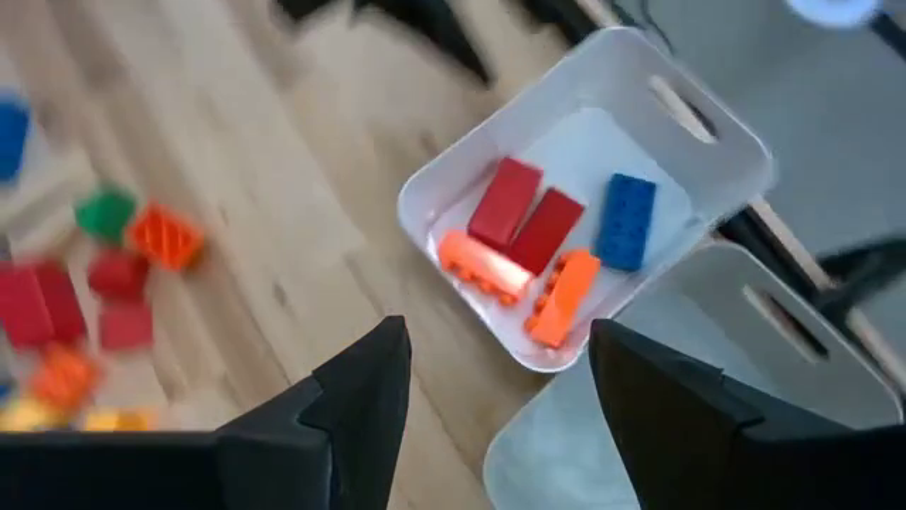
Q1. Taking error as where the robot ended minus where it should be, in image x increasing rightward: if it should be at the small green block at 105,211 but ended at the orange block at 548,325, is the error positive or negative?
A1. positive

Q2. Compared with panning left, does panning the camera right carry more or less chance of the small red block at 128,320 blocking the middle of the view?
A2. less

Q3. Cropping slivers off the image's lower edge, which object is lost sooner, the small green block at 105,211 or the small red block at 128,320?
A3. the small red block

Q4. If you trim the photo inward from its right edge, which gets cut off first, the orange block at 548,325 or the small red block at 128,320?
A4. the orange block

